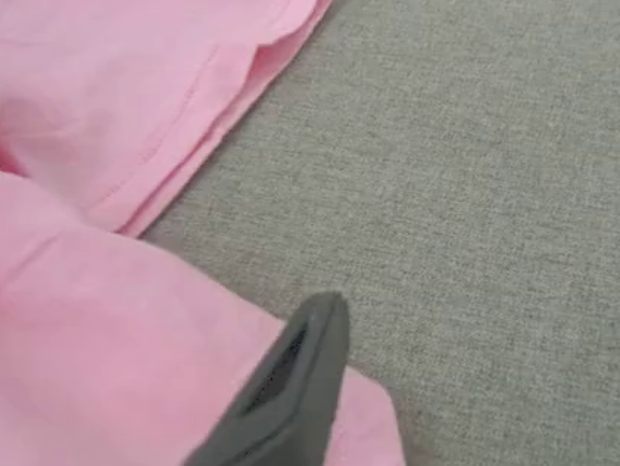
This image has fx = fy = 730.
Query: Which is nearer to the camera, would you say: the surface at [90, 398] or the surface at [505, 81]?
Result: the surface at [90, 398]
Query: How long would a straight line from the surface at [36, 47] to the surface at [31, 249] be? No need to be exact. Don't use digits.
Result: eleven centimetres
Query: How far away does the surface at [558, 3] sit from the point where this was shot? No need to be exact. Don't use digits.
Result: twenty-seven centimetres
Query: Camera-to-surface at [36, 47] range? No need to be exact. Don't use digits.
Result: twenty-eight centimetres
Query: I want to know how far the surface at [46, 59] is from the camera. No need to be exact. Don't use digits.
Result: twenty-seven centimetres
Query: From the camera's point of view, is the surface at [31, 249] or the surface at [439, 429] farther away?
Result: the surface at [31, 249]
